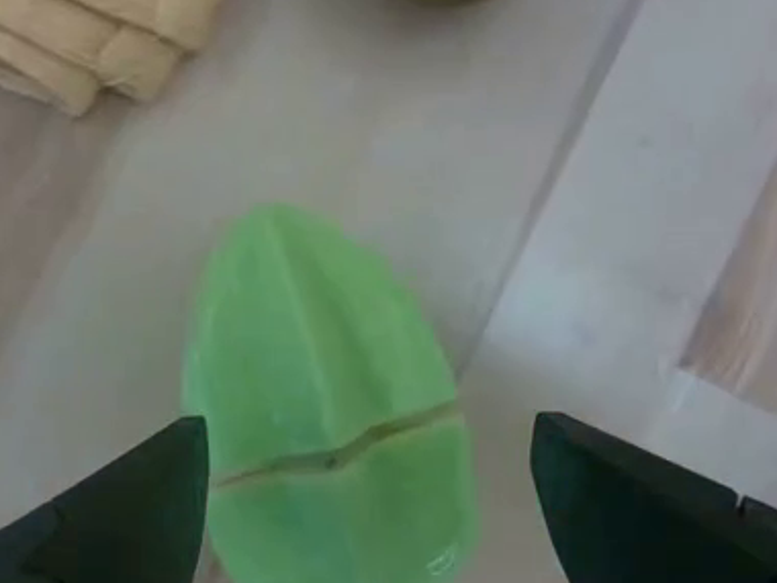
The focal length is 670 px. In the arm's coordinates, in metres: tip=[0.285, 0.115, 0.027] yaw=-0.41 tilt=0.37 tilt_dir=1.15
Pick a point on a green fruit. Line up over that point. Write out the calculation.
Green fruit: at (328, 444)
Where the gripper would land: (372, 437)
Offset right in the picture ≈ -0.007 m
Offset up in the picture ≈ -0.001 m
Picture right, in the arm's axes = (cos(yaw), sin(yaw)) = (cos(-0.41), sin(-0.41)) = (0.917, -0.399)
Picture up, in the arm's axes = (-sin(yaw), cos(yaw)) = (0.399, 0.917)
Move = offset right * picture right + offset up * picture up = -0.007 * (0.917, -0.399) + (-0.001) * (0.399, 0.917) = (-0.007, 0.002) m
Target = tip + move = (0.285, 0.115) + (-0.007, 0.002) = (0.278, 0.117) m
Length of the move = sqrt((-0.007)^2 + 0.002^2) = 0.007 m
Already lined up (within 0.02 m)? 0.007 < 0.02, so yes
